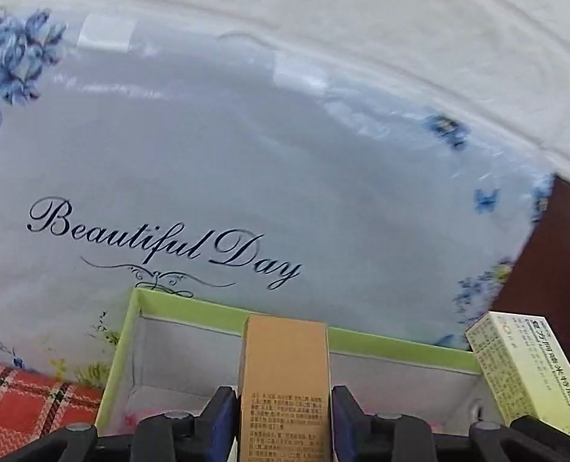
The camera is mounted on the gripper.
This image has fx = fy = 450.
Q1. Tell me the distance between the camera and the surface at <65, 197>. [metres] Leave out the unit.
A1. 0.244

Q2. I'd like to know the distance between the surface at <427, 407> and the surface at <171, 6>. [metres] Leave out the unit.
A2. 0.344

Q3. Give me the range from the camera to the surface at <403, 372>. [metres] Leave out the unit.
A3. 0.318

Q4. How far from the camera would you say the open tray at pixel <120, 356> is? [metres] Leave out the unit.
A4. 0.224

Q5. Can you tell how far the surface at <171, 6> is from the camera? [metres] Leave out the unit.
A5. 0.228

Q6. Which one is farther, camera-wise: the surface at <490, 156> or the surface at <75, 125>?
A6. surface at <490, 156>

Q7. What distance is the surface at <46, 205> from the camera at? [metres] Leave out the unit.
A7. 0.245

